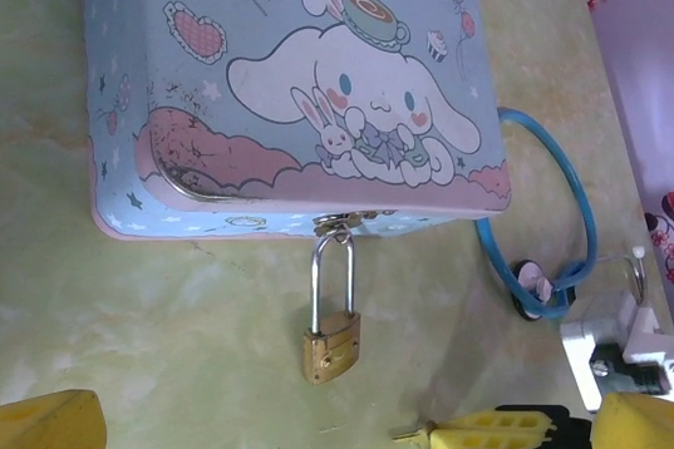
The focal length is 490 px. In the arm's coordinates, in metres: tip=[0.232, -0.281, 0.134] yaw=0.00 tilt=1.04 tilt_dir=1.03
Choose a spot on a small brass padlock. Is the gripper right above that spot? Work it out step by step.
Small brass padlock: pixel (331, 351)
Where the gripper would land: (134, 386)
Gap right in the picture ~ 0.078 m
Gap up in the picture ~ 0.017 m
Picture right, in the arm's axes = (cos(yaw), sin(yaw)) = (cos(0.00), sin(0.00)) = (1.000, 0.000)
Picture up, in the arm's axes = (-sin(yaw), cos(yaw)) = (0.000, 1.000)
Move = gap right * picture right + gap up * picture up = 0.078 * (1.000, 0.000) + 0.017 * (0.000, 1.000) = (0.078, 0.017) m
Goal = tip + move = (0.232, -0.281) + (0.078, 0.017) = (0.310, -0.264) m
Distance to move = sqrt(0.078**2 + 0.017**2) = 0.080 m
Lined up (within 0.02 m)? 0.080 >= 0.02, so no
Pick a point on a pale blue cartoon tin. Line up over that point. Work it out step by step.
Pale blue cartoon tin: pixel (291, 69)
Where the gripper would land: (134, 386)
Gap right in the picture ~ 0.011 m
Gap up in the picture ~ 0.101 m
Picture right, in the arm's axes = (cos(yaw), sin(yaw)) = (cos(0.00), sin(0.00)) = (1.000, 0.000)
Picture up, in the arm's axes = (-sin(yaw), cos(yaw)) = (0.000, 1.000)
Move = gap right * picture right + gap up * picture up = 0.011 * (1.000, 0.000) + 0.101 * (0.000, 1.000) = (0.011, 0.101) m
Goal = tip + move = (0.232, -0.281) + (0.011, 0.101) = (0.243, -0.180) m
Distance to move = sqrt(0.011**2 + 0.101**2) = 0.102 m
Already lined up (within 0.02 m)? 0.102 >= 0.02, so no
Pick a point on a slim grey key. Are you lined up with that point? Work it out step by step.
Slim grey key: pixel (414, 434)
Where the gripper would land: (134, 386)
Gap right in the picture ~ 0.152 m
Gap up in the picture ~ -0.022 m
Picture right, in the arm's axes = (cos(yaw), sin(yaw)) = (cos(0.00), sin(0.00)) = (1.000, 0.000)
Picture up, in the arm's axes = (-sin(yaw), cos(yaw)) = (0.000, 1.000)
Move = gap right * picture right + gap up * picture up = 0.152 * (1.000, 0.000) + (-0.022) * (0.000, 1.000) = (0.152, -0.022) m
Goal = tip + move = (0.232, -0.281) + (0.152, -0.022) = (0.384, -0.303) m
Distance to move = sqrt(0.152**2 + (-0.022)**2) = 0.154 m
Lined up (within 0.02 m)? 0.154 >= 0.02, so no
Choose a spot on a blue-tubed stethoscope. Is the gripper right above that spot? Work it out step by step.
Blue-tubed stethoscope: pixel (585, 210)
Where the gripper would land: (134, 386)
Gap right in the picture ~ 0.378 m
Gap up in the picture ~ 0.163 m
Picture right, in the arm's axes = (cos(yaw), sin(yaw)) = (cos(0.00), sin(0.00)) = (1.000, 0.000)
Picture up, in the arm's axes = (-sin(yaw), cos(yaw)) = (0.000, 1.000)
Move = gap right * picture right + gap up * picture up = 0.378 * (1.000, 0.000) + 0.163 * (0.000, 1.000) = (0.378, 0.163) m
Goal = tip + move = (0.232, -0.281) + (0.378, 0.163) = (0.610, -0.118) m
Distance to move = sqrt(0.378**2 + 0.163**2) = 0.412 m
Lined up (within 0.02 m)? 0.412 >= 0.02, so no
